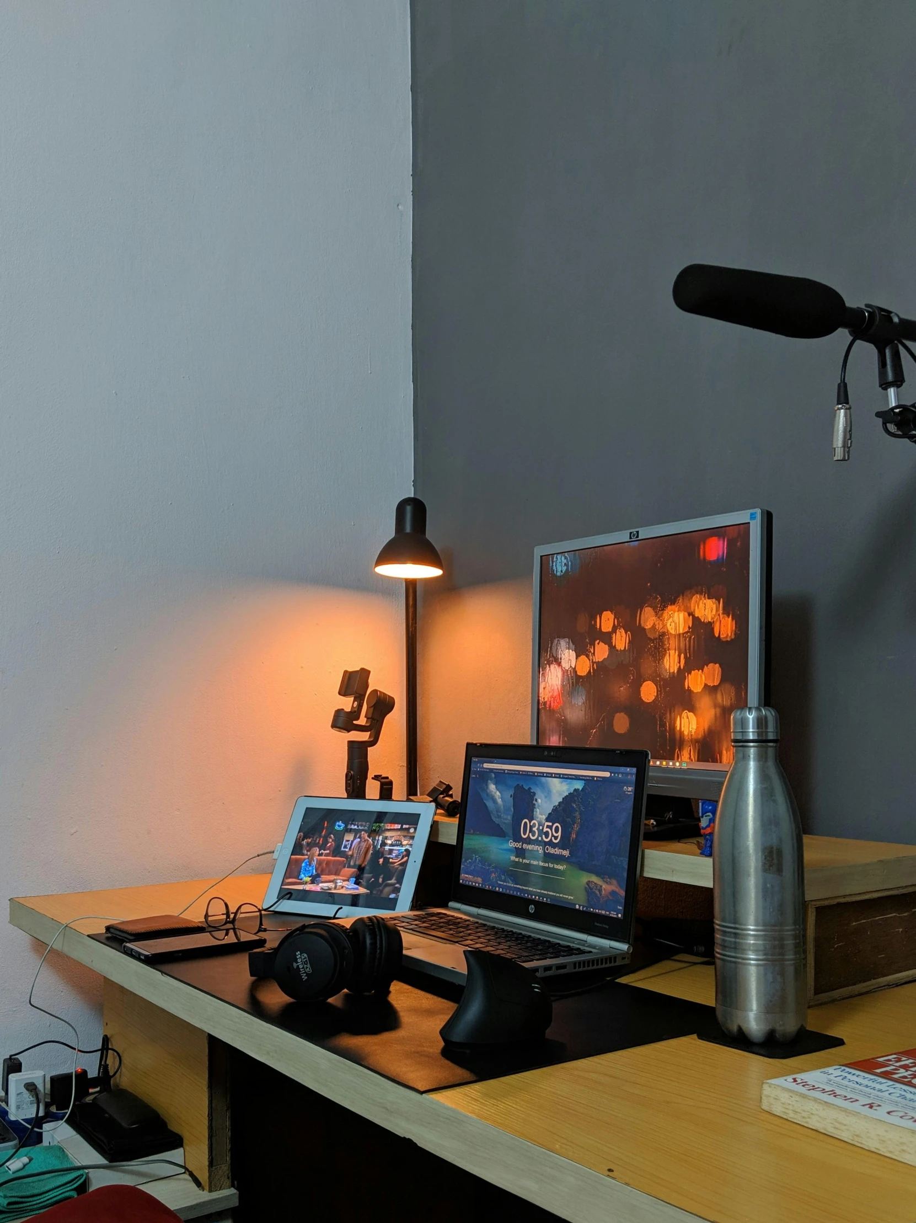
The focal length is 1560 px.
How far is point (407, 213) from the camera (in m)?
2.520
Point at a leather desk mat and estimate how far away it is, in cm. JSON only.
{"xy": [423, 1013], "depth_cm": 137.4}
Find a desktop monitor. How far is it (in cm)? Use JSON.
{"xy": [655, 642], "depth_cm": 174.0}
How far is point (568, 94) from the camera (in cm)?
214.3
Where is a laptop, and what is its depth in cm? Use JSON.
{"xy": [540, 861], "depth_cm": 160.6}
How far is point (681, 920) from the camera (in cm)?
166.6
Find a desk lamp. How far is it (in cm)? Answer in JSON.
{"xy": [410, 567], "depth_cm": 222.2}
